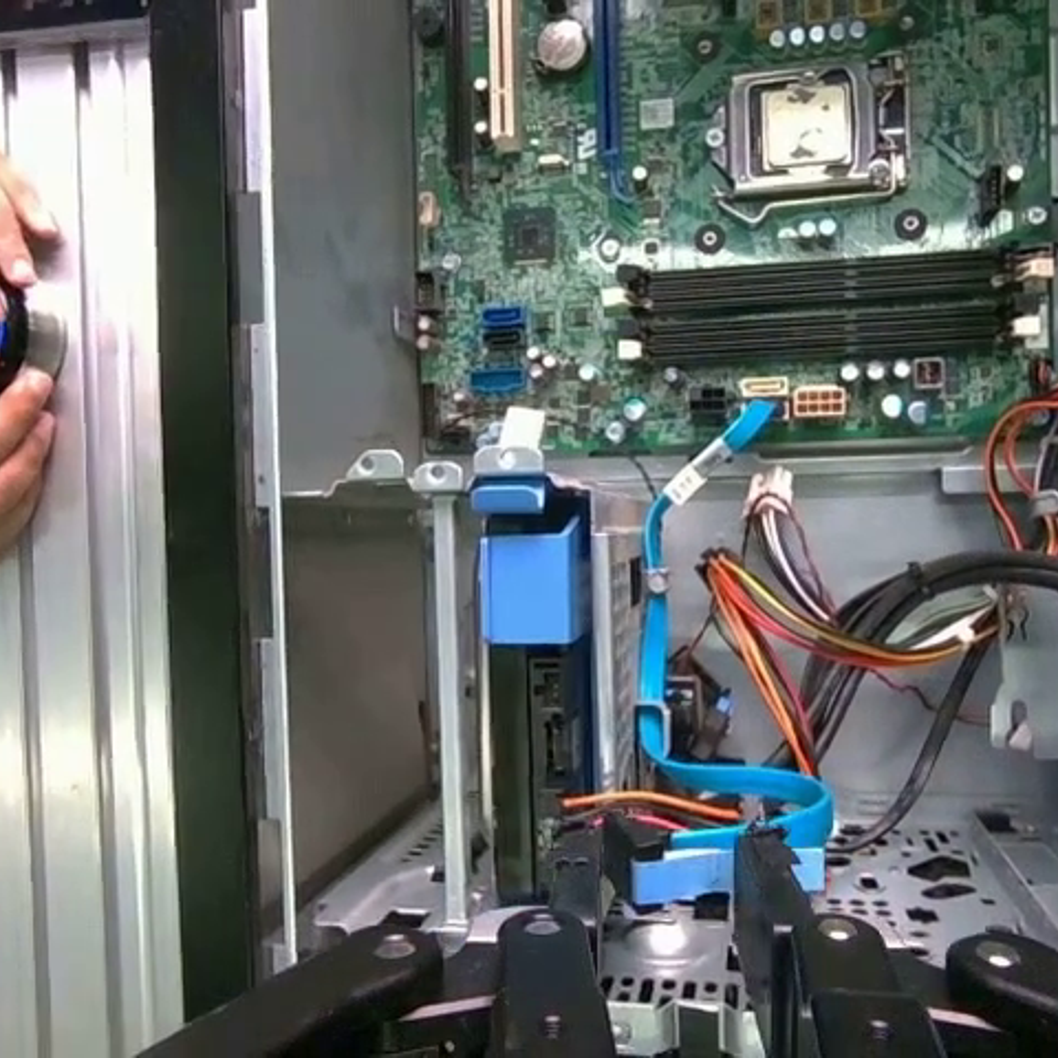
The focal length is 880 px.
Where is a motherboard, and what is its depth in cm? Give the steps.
Location: (697, 208)
Edge pixels: (419, 227), (1052, 227)
Apparent size = 1052 - 419 = 633 px
Real size ≈ 24.9 cm
Distance from the camera = focal length * real size / apparent size = 880 * 24.9 / 633 = 34.6 cm
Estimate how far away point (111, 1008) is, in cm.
42.2
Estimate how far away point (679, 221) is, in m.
0.35
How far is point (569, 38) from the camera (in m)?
0.35
